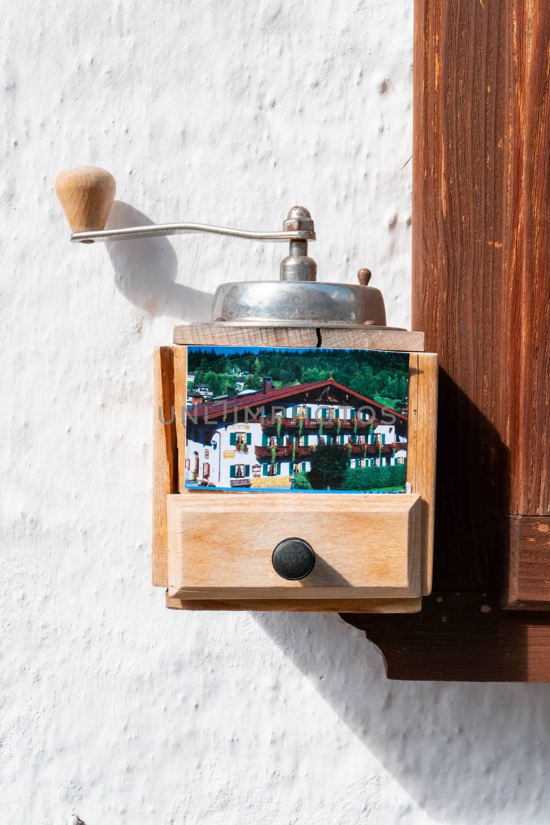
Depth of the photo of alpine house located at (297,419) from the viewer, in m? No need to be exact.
0.53 metres.
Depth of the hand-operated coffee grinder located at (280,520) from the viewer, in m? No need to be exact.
0.52 metres.
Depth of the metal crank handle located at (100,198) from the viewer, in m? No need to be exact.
0.61 metres.
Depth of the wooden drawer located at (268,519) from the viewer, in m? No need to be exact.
0.52 metres.
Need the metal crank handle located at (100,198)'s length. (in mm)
129 millimetres.
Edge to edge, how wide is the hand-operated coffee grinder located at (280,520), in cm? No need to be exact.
13 centimetres.
